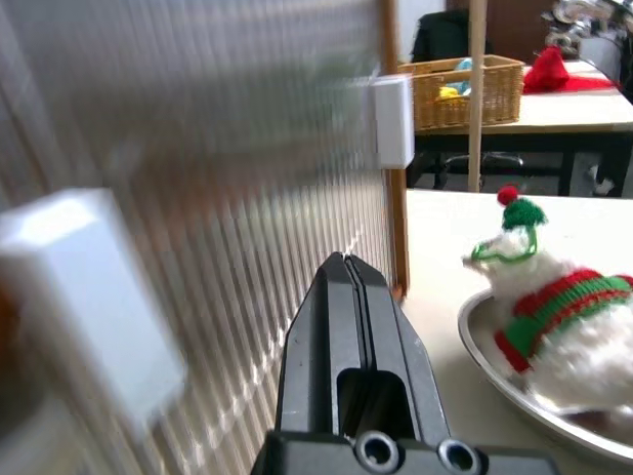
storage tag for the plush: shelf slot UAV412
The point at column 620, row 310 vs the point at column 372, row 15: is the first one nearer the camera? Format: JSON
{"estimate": true}
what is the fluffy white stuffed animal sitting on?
a round metal plate
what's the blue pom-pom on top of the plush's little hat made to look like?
the pom-pom on the hat is actually red, not blue, and it's just a plain round ball.
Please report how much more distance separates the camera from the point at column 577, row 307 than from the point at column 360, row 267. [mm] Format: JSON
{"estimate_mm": 131}
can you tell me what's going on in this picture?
a dark gripper points ahead beside a ribbed see-through panel with white blocks on it, with a fluffy white plush in a striped knit outfit on the right and a wicker basket on a table behind.
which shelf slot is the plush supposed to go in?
it's supposed to go in shelf slot UAV412.
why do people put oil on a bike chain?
oil cuts down friction and helps keep the chain from rusting.
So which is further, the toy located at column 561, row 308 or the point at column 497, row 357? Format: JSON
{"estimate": "point at column 497, row 357"}
